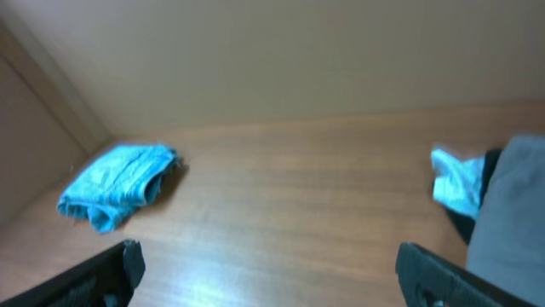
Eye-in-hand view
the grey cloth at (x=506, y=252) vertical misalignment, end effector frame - down by 14 centimeters
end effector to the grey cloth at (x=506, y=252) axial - 14 centimeters
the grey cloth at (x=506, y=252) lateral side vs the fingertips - right
